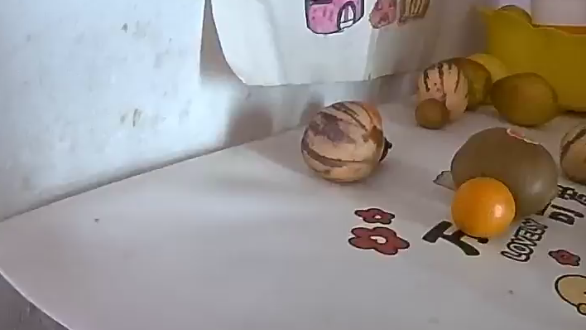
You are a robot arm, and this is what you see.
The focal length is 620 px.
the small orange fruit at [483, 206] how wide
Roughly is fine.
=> In reality, the small orange fruit at [483, 206] is 4 cm wide.
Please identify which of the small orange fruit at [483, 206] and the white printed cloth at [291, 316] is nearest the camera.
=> Of the small orange fruit at [483, 206] and the white printed cloth at [291, 316], the one in front from the camera's view is the white printed cloth.
